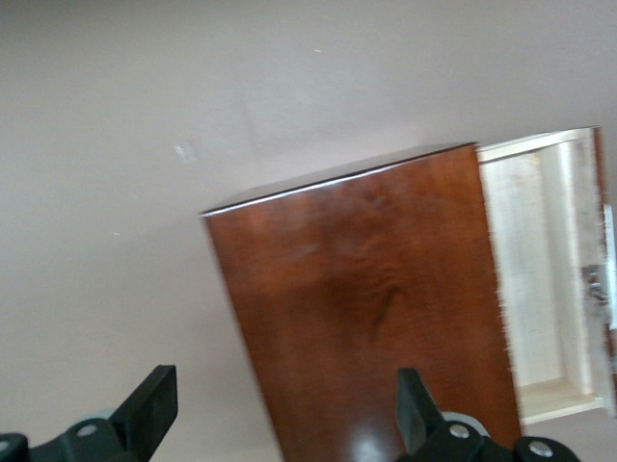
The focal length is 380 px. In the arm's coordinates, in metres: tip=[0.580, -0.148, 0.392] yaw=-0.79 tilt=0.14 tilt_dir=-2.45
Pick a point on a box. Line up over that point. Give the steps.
Box: at (365, 308)
Going straight down, the gripper lands at: (302, 255)
Gap right in the picture ≈ 0.059 m
Gap up in the picture ≈ -0.054 m
Picture right, in the arm's axes = (cos(yaw), sin(yaw)) = (cos(-0.79), sin(-0.79)) = (0.704, -0.710)
Picture up, in the arm's axes = (-sin(yaw), cos(yaw)) = (0.710, 0.704)
Move = gap right × picture right + gap up × picture up = 0.059 × (0.704, -0.710) + (-0.054) × (0.710, 0.704) = (0.003, -0.080) m
Target = tip + move = (0.580, -0.148) + (0.003, -0.080) = (0.583, -0.228) m
Distance to move = √(0.003² + (-0.080)²) = 0.080 m
Lined up to begin with (within 0.02 m)? 0.080 ≥ 0.02, so no
